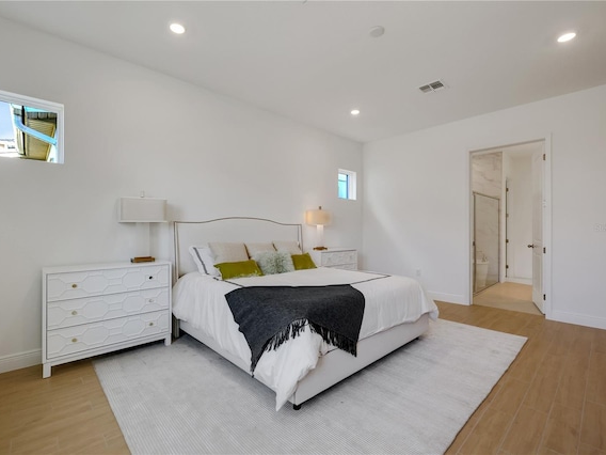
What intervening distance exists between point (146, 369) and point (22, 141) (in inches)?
91.3

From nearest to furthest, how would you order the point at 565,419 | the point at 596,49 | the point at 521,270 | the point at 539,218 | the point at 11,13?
1. the point at 565,419
2. the point at 11,13
3. the point at 596,49
4. the point at 539,218
5. the point at 521,270

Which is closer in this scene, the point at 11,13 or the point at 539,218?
the point at 11,13

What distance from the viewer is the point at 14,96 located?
249cm

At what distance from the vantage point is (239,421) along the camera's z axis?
183cm

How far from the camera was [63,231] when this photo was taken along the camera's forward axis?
2.64m

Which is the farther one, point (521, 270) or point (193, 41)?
point (521, 270)

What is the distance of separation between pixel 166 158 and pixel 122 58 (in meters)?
1.08

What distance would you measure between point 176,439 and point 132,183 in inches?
96.9

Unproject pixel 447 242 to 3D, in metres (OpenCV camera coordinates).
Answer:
(2.39, 0.25, 5.01)

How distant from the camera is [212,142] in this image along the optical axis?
3.76 meters

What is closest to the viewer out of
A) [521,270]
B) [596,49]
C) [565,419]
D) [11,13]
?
[565,419]

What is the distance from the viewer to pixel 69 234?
267cm

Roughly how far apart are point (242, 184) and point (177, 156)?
95 cm

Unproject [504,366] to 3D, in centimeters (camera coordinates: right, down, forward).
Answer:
(173, 120, 262)

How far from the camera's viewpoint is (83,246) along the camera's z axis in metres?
2.75

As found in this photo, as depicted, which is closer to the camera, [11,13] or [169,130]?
[11,13]

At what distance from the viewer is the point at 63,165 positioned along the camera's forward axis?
265cm

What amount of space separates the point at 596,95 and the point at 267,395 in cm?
504

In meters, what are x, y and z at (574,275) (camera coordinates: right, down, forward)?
(3.44, 0.60, 3.90)

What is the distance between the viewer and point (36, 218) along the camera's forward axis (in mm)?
2516

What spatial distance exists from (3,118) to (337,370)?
11.5ft

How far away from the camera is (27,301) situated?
8.13ft
